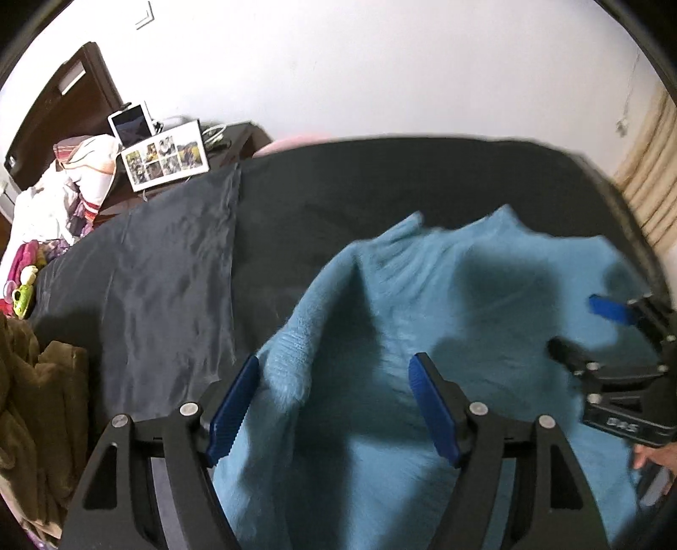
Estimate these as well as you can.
Input: Locate the fluffy teal knit sweater and estimate the distance from the camera (cm). Write "absent" for anything that's not in the picture.
Output: <423, 275>, 16.7 centimetres
Input: what's the real distance the dark sheet located at <169, 275> to point <345, 433>
Write "absent" for anything that's not in the picture.
Output: About 21.6 centimetres apart.
Input: At which pixel can you see the photo sheet, and how far away, in cm? Write "absent" for anything that's not in the picture.
Output: <165, 158>, 51.8 centimetres
